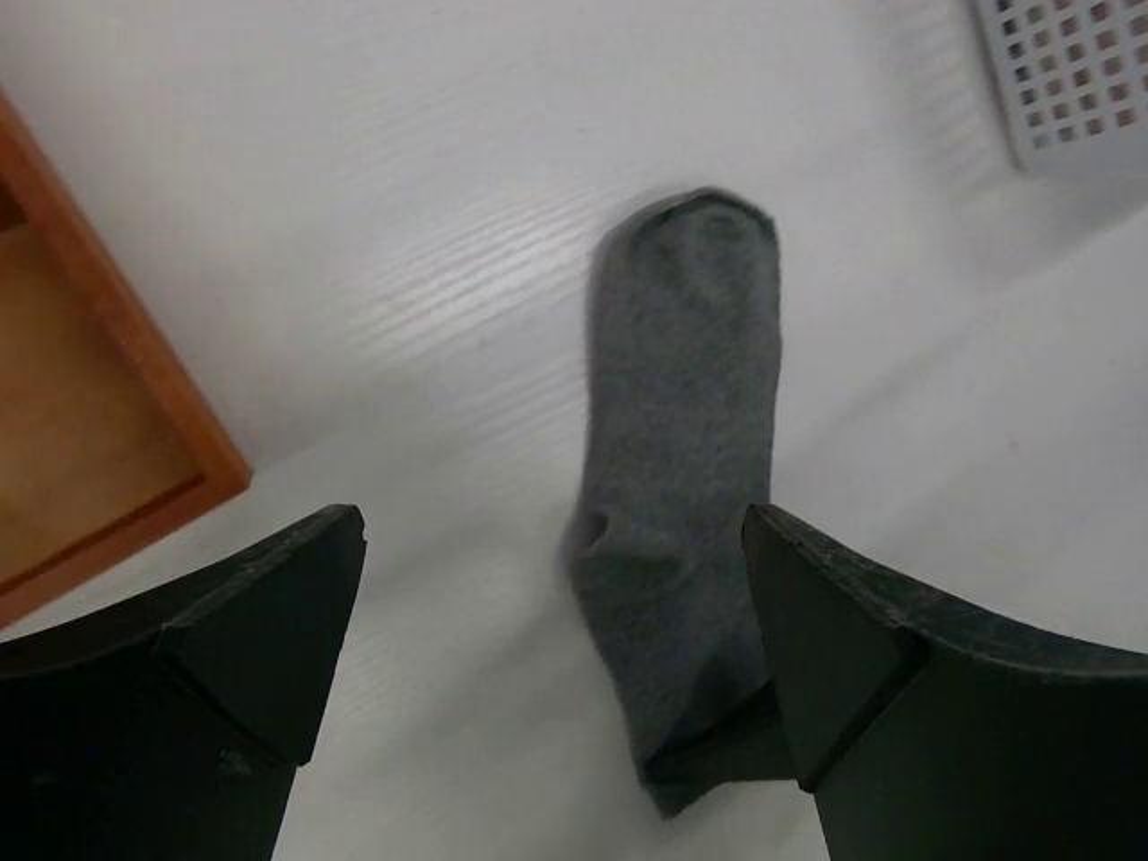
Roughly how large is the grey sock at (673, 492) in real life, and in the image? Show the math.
Actual size ~ 21.3 cm
Opposite edges: (662, 748), (687, 196)
Size in the image = sqrt((687 - 662)**2 + (748 - 196)**2) = 553 px
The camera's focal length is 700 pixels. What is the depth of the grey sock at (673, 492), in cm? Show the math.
Depth = focal length * actual size / size in the image = 700 * 21.3 / 553 = 27.0 cm
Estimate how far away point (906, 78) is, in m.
0.30
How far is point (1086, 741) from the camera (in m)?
0.05
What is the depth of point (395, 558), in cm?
23.2
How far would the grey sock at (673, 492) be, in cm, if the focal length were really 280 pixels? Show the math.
Depth = focal length * actual size / size in the image = 280 * 21.3 / 553 = 10.8 cm
